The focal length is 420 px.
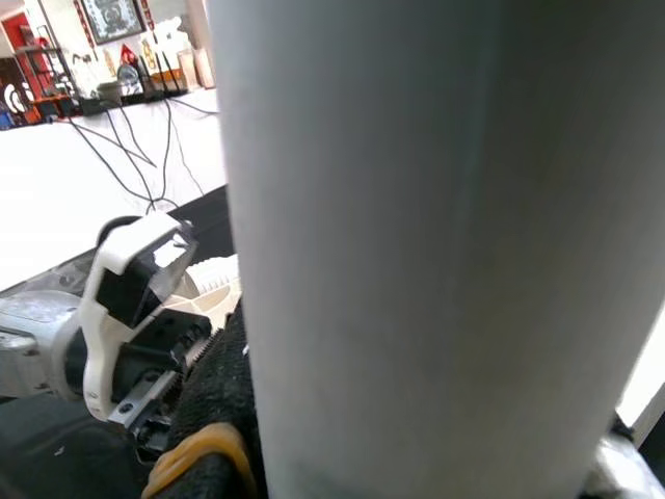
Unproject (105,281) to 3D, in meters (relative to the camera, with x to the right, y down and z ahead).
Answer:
(-0.107, 0.016, 0.195)

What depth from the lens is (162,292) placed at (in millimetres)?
219

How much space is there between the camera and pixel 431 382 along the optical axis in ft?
0.182

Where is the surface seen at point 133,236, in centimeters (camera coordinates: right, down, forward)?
(-9.5, -0.5, 19.8)

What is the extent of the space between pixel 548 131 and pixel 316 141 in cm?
2.5

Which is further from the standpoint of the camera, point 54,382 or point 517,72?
point 54,382

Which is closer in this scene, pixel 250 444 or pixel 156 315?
pixel 250 444

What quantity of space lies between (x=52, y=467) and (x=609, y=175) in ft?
1.097

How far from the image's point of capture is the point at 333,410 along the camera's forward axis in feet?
0.198

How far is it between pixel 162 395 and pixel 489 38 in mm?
222

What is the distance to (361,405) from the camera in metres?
0.059

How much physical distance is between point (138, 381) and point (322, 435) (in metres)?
0.189

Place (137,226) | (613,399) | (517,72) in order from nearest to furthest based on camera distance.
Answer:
(517,72)
(613,399)
(137,226)

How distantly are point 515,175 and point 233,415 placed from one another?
0.178 feet

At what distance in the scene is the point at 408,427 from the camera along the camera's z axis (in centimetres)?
5.9

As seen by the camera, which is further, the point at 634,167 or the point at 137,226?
the point at 137,226

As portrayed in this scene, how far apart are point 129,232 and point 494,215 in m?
0.192

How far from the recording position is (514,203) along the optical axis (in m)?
0.046

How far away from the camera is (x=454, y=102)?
0.043 meters

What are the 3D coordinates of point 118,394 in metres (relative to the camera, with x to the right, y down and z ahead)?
(-0.114, 0.078, 0.220)

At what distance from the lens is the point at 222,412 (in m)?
0.066

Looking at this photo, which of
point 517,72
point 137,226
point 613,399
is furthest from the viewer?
point 137,226

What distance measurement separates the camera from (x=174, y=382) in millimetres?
219
